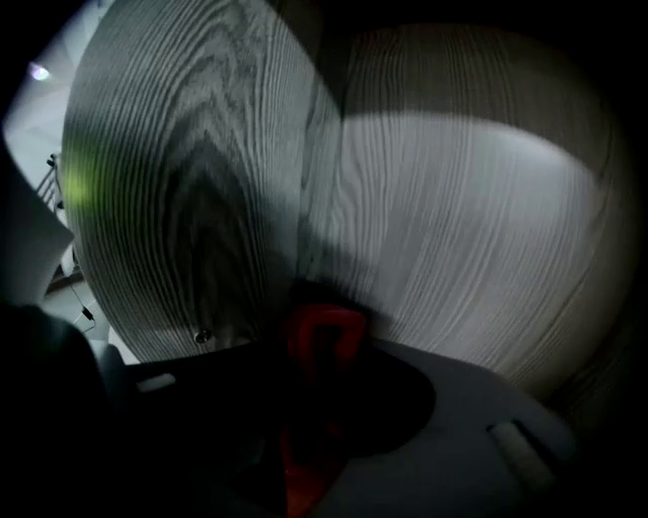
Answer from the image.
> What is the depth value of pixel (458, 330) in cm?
7.6cm.
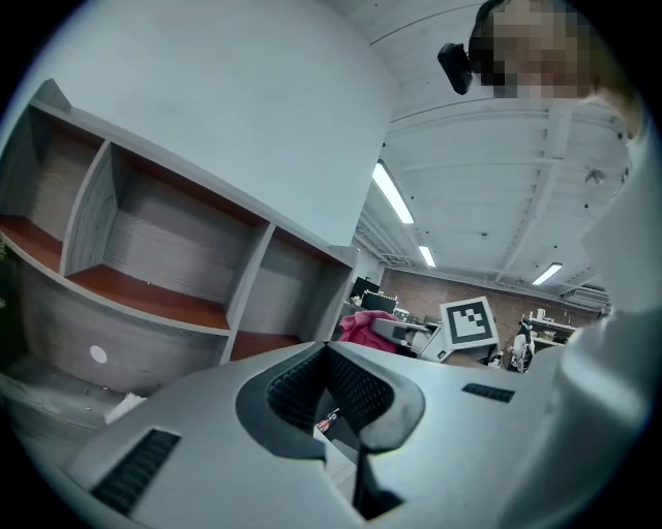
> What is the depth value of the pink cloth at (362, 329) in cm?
26.5cm.
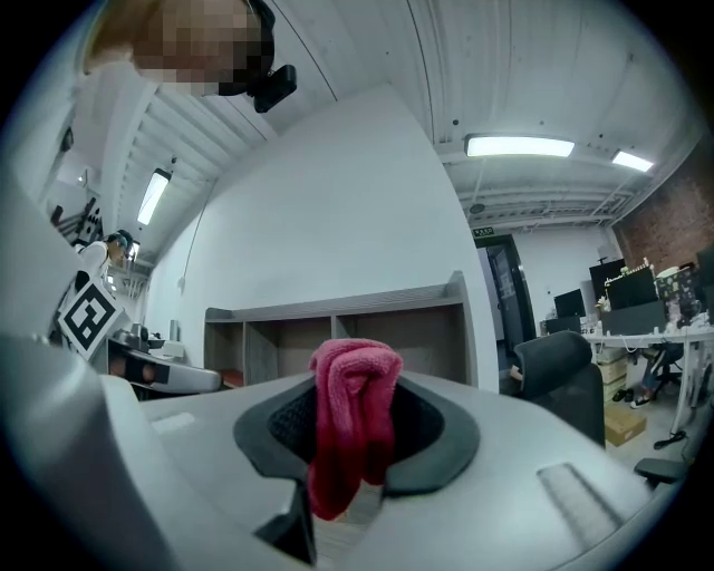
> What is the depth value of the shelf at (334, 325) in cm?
33.9cm.
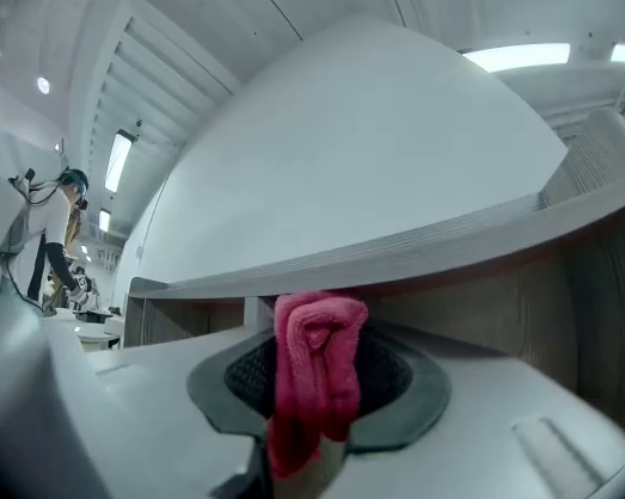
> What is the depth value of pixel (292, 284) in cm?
9.7cm.
